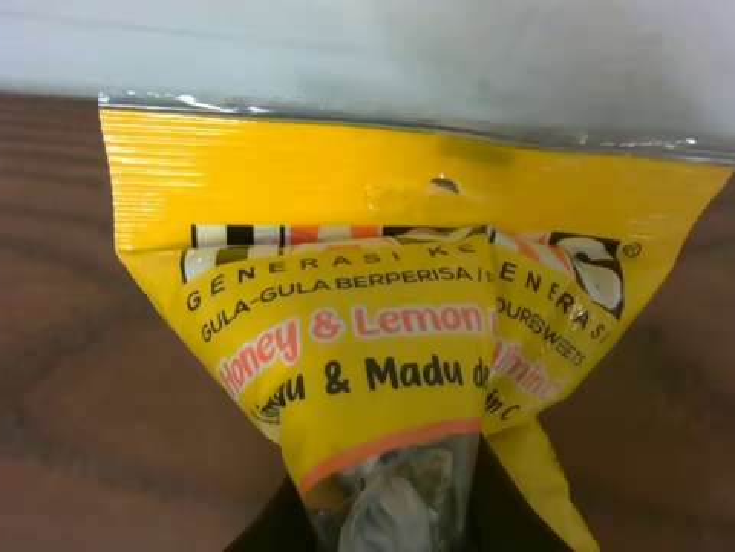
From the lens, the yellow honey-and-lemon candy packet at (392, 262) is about 3.3 inches away.
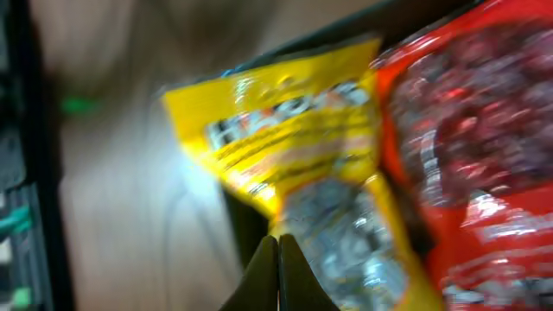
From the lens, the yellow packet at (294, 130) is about 5.7 inches away.
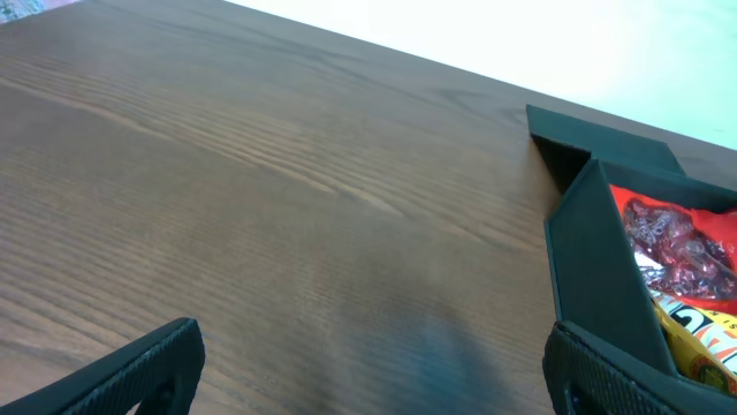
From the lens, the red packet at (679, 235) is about 10.8 inches away.
